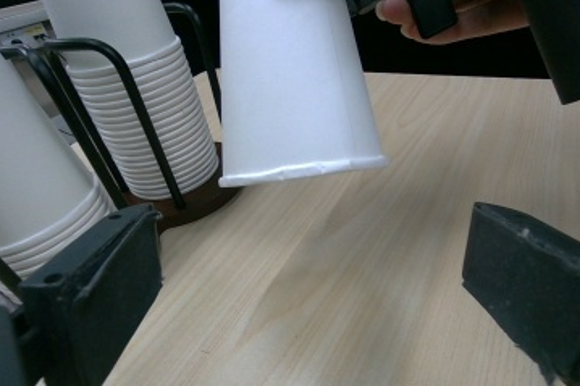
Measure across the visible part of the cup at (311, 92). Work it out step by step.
True size ≈ 5.9 cm
Endpoints: (222, 92), (367, 92)
Apparent size = 367 - 222 = 145 px
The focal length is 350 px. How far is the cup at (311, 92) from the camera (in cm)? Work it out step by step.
Distance from the camera = focal length * true size / apparent size = 350 * 5.9 / 145 = 14.2 cm
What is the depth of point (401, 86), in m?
0.39
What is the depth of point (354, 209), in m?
0.24
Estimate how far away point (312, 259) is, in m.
0.21
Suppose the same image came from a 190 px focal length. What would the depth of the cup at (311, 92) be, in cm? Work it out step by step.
Distance from the camera = focal length * true size / apparent size = 190 * 5.9 / 145 = 7.7 cm
